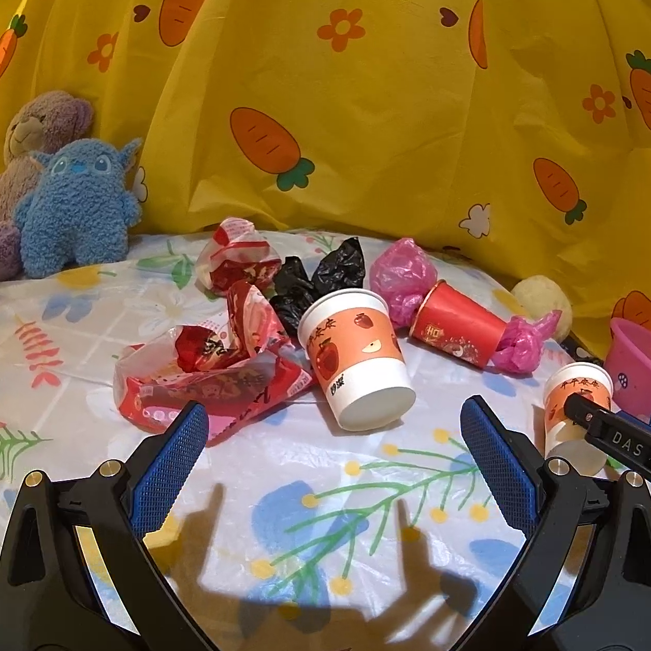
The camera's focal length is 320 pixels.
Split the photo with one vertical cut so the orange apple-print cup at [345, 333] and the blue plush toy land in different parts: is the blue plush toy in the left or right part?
left

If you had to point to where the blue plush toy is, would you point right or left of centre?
left

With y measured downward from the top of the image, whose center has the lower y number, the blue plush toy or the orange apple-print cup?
the blue plush toy

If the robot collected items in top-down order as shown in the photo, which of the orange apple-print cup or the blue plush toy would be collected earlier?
the blue plush toy

